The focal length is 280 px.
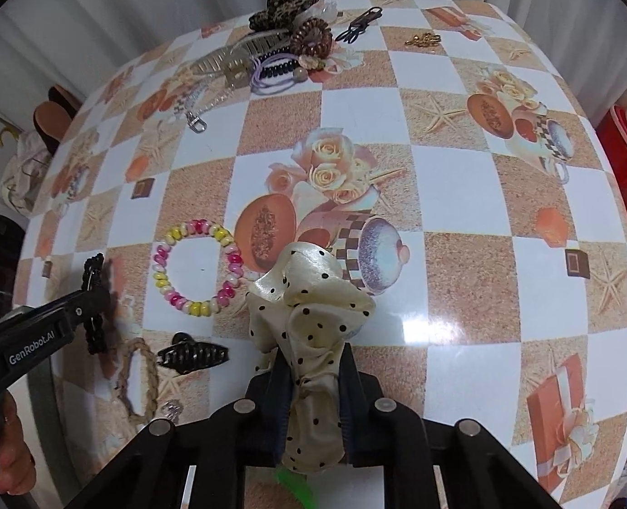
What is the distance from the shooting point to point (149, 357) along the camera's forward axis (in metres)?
0.164

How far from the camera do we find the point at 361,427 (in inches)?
2.54

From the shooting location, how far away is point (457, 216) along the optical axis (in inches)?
6.16

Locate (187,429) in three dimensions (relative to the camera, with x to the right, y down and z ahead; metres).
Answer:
(-0.036, 0.049, 0.062)

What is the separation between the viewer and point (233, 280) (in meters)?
0.170

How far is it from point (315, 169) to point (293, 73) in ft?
0.360

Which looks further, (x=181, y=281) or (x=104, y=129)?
(x=104, y=129)

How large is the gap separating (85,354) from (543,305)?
35.9cm

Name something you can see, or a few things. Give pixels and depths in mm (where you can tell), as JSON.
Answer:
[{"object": "pink-and-yellow bead bracelet", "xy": [197, 268]}, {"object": "cream polka-dot scrunchie", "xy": [311, 300], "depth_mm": 104}]

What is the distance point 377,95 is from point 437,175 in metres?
0.088

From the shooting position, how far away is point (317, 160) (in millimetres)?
186

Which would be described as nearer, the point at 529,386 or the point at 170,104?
the point at 529,386

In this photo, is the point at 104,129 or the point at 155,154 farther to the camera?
the point at 104,129

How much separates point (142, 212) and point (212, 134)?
8.9cm

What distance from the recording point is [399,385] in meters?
0.134

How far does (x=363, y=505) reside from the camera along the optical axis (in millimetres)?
113

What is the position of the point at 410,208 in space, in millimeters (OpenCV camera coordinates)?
(59, -29, 163)

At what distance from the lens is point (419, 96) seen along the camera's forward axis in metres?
0.191
